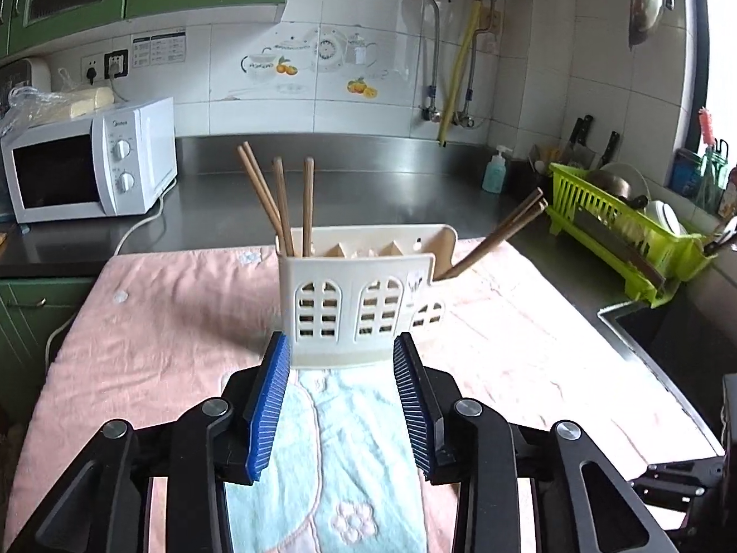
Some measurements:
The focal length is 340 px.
### Would a gripper nudging the soap bottle at [494, 174] straight to the image's vertical midline push it left or right?
left

### In a selfie-style mirrored version of this photo, is the soap bottle at [494, 174] on the right side?
no

